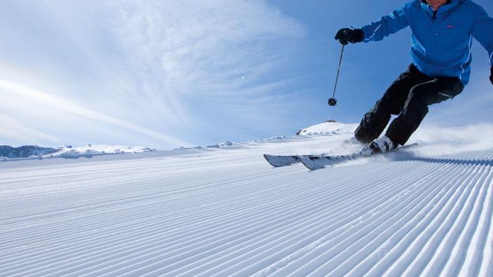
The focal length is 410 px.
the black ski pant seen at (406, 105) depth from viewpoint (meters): 3.561
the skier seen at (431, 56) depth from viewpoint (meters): 3.858
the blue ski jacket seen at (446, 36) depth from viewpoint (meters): 3.712
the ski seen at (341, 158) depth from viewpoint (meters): 3.410
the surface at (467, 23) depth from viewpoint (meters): 3.624
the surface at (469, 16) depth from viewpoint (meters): 3.609
